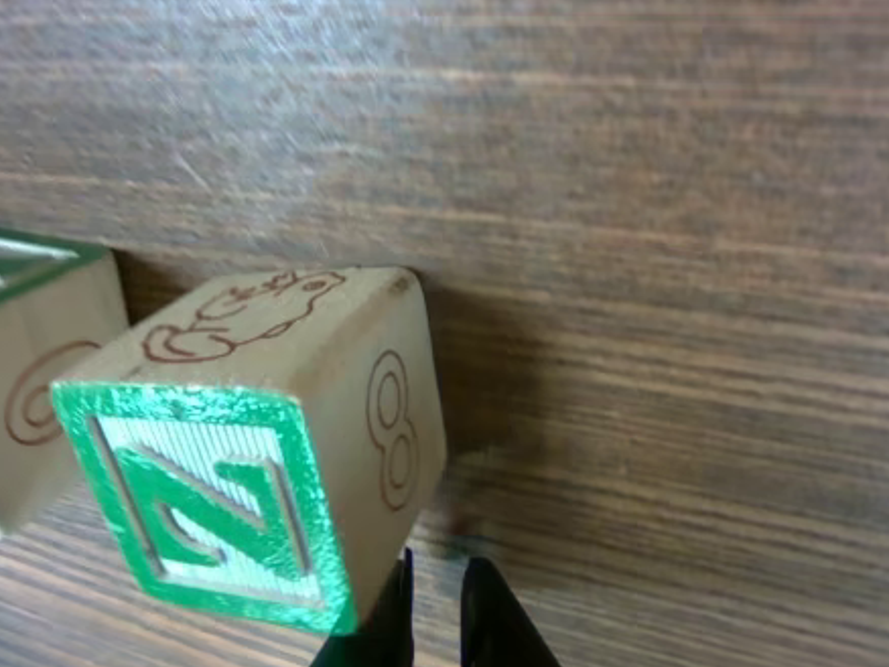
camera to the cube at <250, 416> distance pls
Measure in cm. about 5.9 cm
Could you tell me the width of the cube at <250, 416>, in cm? about 4.0 cm
